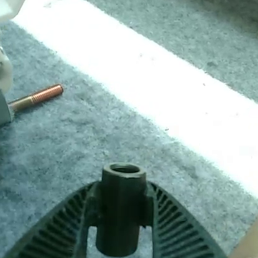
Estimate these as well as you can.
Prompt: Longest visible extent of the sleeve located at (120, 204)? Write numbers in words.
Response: four centimetres

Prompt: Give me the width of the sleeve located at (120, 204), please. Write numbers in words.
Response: two centimetres

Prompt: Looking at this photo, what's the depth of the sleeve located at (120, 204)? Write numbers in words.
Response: twelve centimetres

